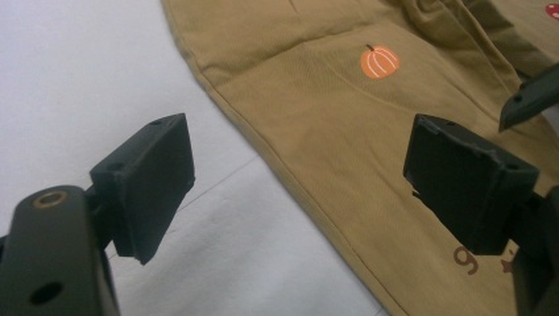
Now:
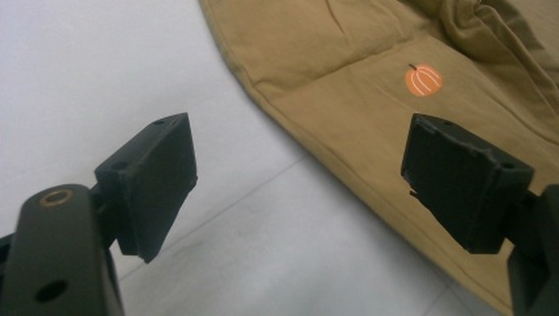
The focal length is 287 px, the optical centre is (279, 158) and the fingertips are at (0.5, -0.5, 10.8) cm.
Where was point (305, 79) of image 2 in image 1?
[253, 60]
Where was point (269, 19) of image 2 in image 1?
[222, 4]
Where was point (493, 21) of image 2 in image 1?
[454, 5]
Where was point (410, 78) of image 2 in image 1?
[366, 59]
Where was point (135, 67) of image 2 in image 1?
[103, 66]
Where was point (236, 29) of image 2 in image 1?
[189, 16]
